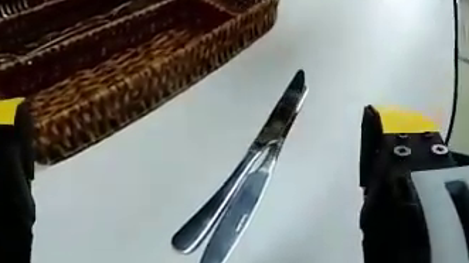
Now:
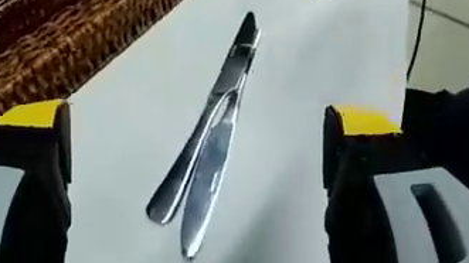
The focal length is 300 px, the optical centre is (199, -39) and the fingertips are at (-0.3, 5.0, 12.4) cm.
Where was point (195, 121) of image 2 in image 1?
[234, 167]
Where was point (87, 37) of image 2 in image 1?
[144, 79]
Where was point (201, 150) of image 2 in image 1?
[235, 192]
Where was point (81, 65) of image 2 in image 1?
[135, 104]
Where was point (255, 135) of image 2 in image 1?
[290, 182]
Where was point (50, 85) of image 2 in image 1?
[103, 117]
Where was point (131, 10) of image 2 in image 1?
[188, 59]
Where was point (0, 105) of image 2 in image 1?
[55, 128]
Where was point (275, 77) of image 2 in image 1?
[316, 133]
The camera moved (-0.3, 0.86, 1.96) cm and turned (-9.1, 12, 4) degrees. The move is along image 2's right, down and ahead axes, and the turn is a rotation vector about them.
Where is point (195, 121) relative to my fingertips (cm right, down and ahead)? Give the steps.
Same point in image 1: (234, 167)
Lens distortion: too large to triangulate
Estimated depth ≈ 20.1 cm
Right of the camera ≈ -0.3 cm
Down from the camera ≈ 11.9 cm
From the fingertips = (right, down, depth) − fingertips = (-0.3, 11.9, 20.1) − (-0.3, 5.0, 12.4) = (0.0, 6.9, 7.7) cm
Between the fingers? no
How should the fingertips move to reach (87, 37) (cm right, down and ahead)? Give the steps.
Same point in image 1: (144, 79)
Lens distortion: too large to triangulate
Estimated depth ≈ 21.0 cm
Right of the camera ≈ -8.5 cm
Down from the camera ≈ 5.7 cm
From the fingertips = (right, down, depth) − fingertips = (-8.5, 5.7, 21.0) − (-0.3, 5.0, 12.4) = (-8.2, 0.7, 8.6) cm
Between the fingers? no
